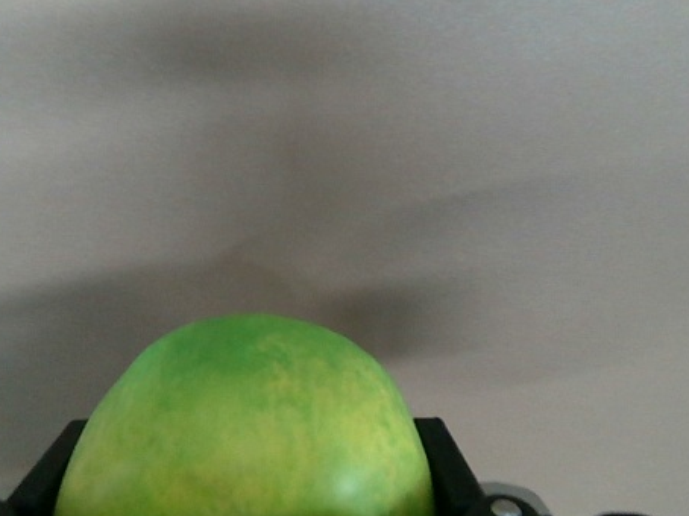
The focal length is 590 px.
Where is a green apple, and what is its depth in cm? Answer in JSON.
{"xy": [254, 453], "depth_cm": 10.5}
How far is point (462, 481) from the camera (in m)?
0.118
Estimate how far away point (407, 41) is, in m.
0.177
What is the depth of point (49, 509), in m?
0.118
